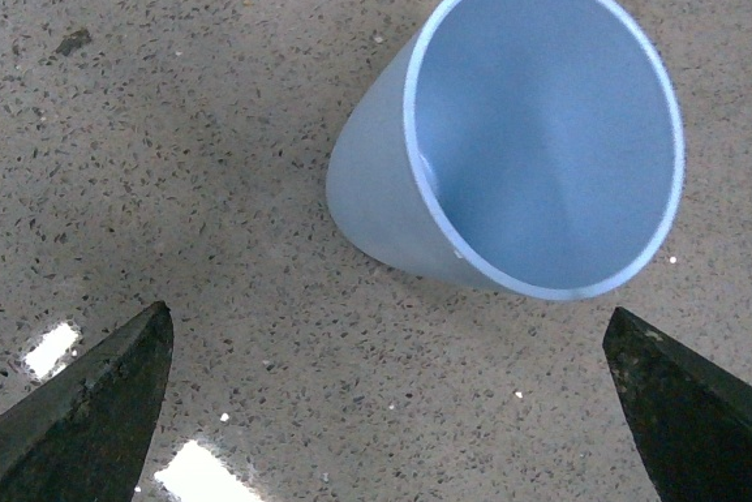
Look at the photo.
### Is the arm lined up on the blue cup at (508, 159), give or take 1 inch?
No

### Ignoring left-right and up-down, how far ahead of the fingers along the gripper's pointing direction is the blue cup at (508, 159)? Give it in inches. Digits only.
3.9

